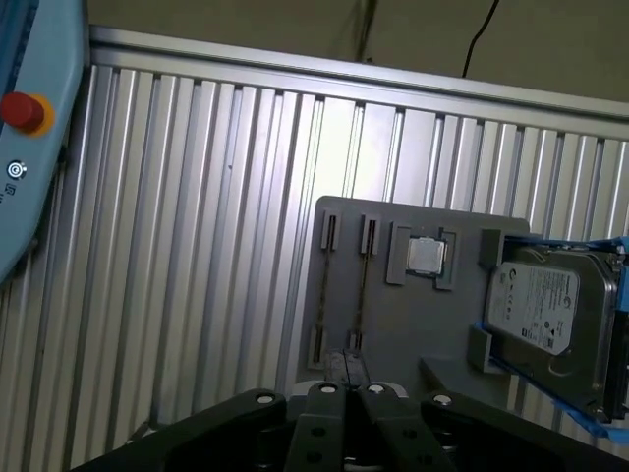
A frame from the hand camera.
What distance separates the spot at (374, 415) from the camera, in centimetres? Approximately 9.5 cm
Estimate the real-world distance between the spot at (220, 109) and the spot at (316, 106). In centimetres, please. Approximately 9.3 cm
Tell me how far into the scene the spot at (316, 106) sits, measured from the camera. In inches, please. Approximately 14.8 in
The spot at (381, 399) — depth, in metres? Approximately 0.106 m
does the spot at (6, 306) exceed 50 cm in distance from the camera No
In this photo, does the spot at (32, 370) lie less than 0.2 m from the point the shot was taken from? No
